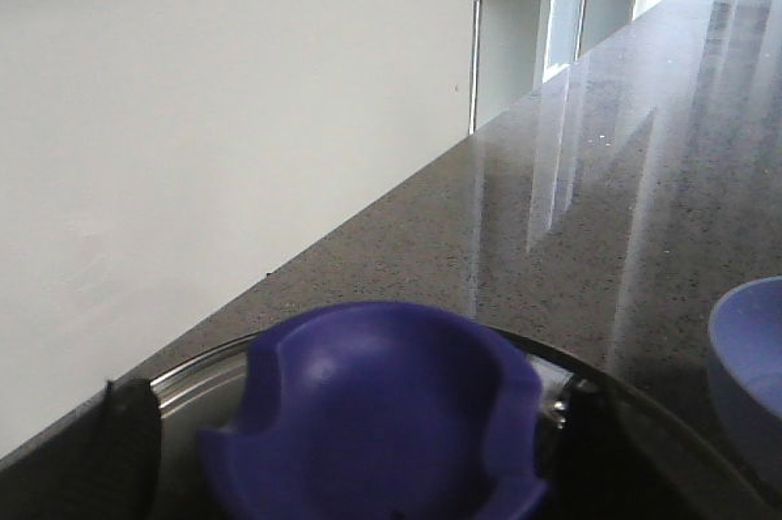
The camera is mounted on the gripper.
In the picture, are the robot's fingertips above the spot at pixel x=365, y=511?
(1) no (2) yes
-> (2)
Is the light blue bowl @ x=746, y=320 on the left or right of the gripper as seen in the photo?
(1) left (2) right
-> (2)
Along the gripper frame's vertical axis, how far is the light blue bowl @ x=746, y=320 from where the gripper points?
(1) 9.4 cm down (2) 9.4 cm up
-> (1)
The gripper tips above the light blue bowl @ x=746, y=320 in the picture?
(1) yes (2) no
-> (2)
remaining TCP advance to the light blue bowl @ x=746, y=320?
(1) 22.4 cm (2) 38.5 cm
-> (1)
